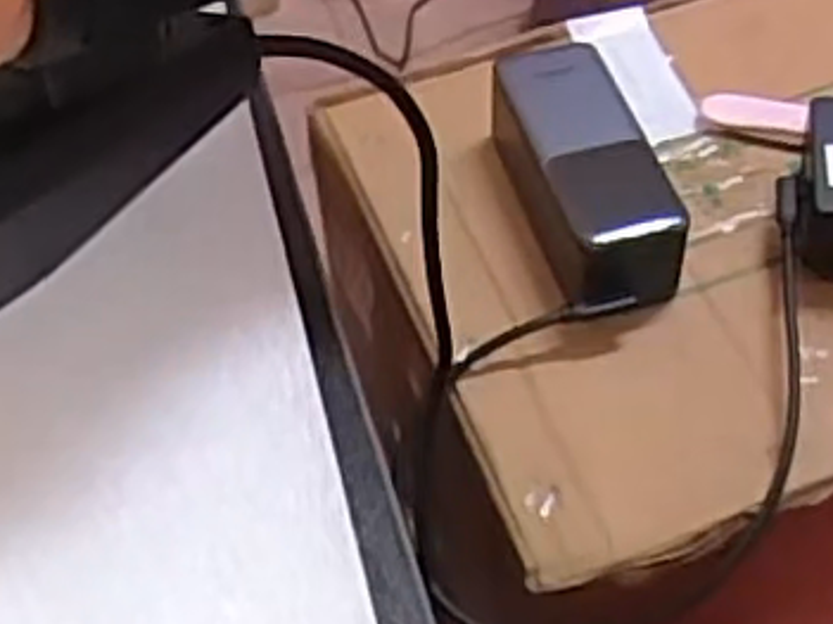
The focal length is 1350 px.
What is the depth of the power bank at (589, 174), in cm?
62.9
